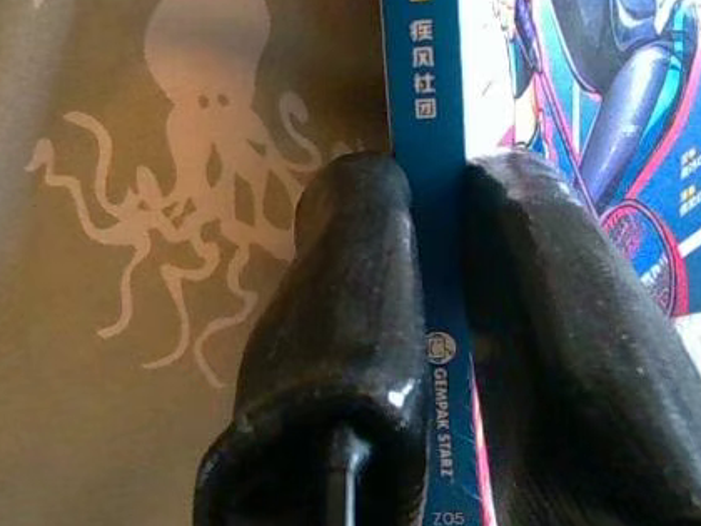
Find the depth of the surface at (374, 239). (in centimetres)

Approximately 6.7 centimetres

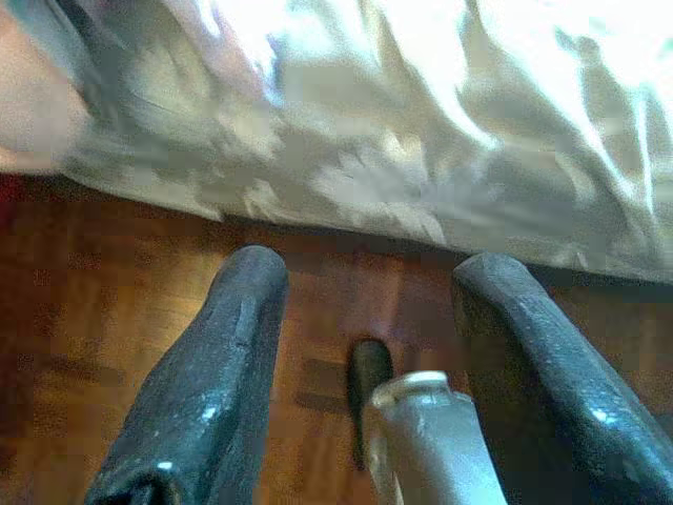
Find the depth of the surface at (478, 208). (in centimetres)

Approximately 33.4 centimetres

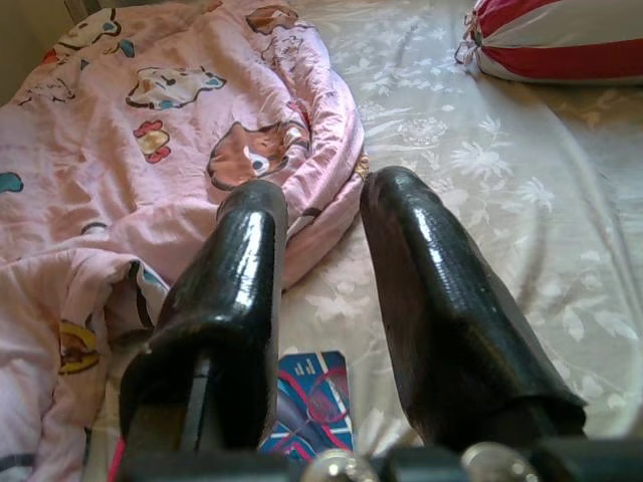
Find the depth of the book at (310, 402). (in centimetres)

Approximately 37.1 centimetres

